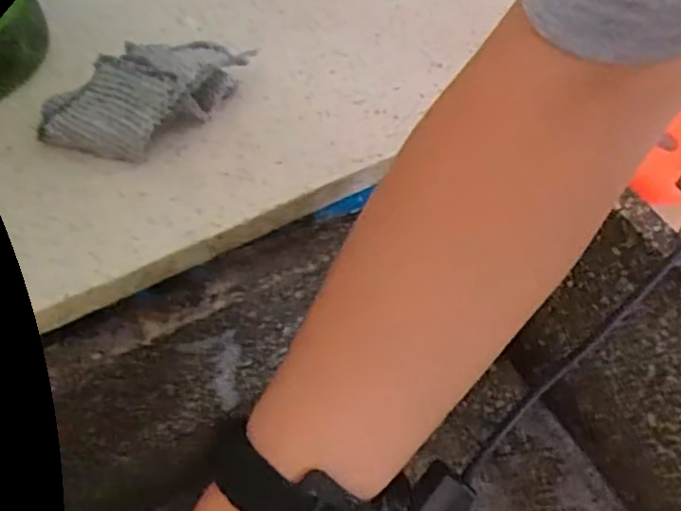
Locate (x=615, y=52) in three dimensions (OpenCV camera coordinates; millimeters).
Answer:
(82, -61, 203)

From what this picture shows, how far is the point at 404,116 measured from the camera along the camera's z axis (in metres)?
0.33

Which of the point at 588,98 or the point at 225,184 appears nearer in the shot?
the point at 588,98

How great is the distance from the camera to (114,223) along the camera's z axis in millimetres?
288

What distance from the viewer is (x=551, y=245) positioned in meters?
0.25

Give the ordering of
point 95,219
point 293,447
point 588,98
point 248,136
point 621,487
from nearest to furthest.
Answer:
1. point 588,98
2. point 293,447
3. point 95,219
4. point 248,136
5. point 621,487

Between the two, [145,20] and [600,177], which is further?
[145,20]

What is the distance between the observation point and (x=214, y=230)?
0.947ft

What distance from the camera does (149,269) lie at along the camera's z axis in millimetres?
278

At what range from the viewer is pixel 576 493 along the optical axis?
18.84 inches

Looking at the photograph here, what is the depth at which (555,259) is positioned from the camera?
0.811ft

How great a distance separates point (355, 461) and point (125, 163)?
0.17 m

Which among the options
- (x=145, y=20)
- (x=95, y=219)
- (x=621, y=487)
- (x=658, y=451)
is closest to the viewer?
(x=95, y=219)

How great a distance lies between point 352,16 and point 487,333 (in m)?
0.21

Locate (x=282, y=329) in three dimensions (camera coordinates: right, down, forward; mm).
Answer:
(-31, 39, 354)

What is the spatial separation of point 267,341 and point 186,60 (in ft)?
0.48

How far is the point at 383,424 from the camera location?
249 millimetres

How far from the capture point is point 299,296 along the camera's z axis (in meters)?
0.34

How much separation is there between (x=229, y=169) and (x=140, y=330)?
0.08 metres

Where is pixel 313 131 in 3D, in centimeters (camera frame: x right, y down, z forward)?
(-1.3, -6.0, 32.6)

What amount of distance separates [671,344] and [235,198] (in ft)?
0.81

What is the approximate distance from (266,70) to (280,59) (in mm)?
13

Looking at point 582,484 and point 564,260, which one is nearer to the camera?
point 564,260
